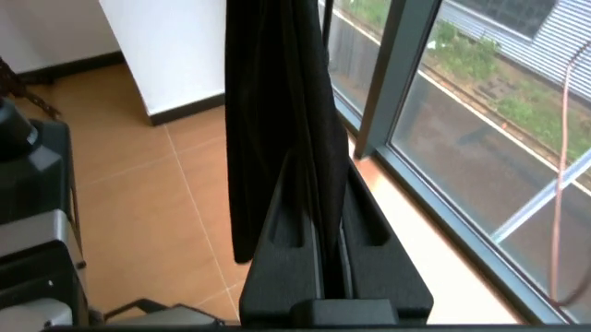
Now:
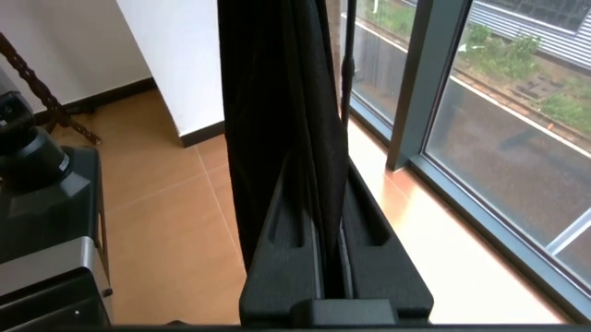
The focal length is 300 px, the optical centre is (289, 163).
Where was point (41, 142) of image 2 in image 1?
[8, 114]
